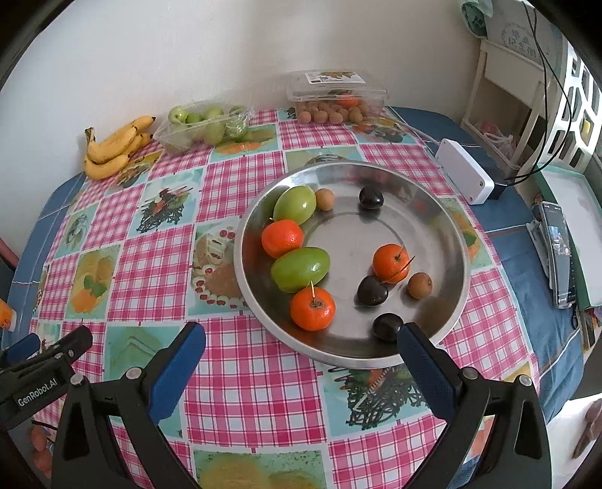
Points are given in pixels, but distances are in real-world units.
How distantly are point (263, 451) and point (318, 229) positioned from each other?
0.23m

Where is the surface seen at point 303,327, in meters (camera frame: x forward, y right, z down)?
(0.184, 0.003, 0.056)

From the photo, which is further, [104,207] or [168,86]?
[168,86]

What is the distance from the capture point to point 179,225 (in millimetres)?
274

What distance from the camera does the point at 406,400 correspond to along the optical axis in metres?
0.16

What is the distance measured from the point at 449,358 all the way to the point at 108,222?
1.501ft

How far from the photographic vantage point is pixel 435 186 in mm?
293

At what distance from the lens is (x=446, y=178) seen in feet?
0.99

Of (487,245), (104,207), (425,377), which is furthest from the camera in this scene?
(104,207)

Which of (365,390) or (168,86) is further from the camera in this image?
(168,86)

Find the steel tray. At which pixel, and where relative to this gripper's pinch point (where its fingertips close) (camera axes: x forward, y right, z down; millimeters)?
(441,213), offset (97, 162, -88)

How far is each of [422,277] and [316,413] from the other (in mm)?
156

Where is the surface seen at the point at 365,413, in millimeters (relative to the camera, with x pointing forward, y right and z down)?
(157, 56, 131)

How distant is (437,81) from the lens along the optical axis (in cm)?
38.0

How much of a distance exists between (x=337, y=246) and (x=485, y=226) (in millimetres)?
232

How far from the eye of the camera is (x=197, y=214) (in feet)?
0.93

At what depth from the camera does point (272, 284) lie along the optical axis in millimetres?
218

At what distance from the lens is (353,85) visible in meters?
0.32
